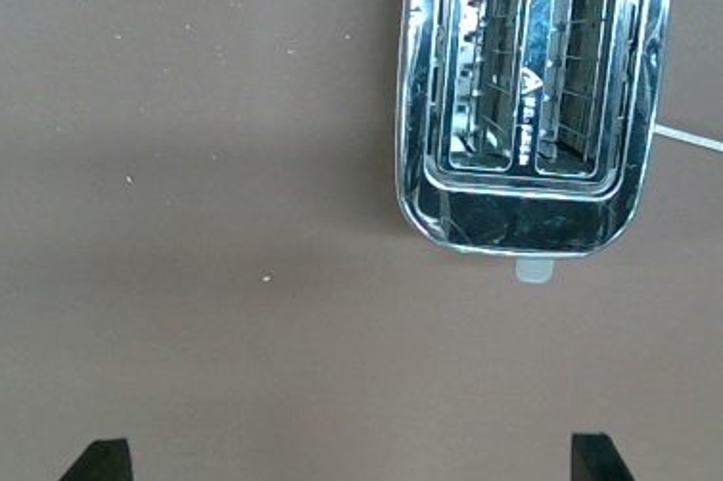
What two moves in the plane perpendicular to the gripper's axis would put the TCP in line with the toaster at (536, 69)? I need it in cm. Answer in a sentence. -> It's 9.1 cm to the right and 9.2 cm up.
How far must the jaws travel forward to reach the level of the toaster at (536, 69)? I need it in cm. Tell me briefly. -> About 27.9 cm, forward only.
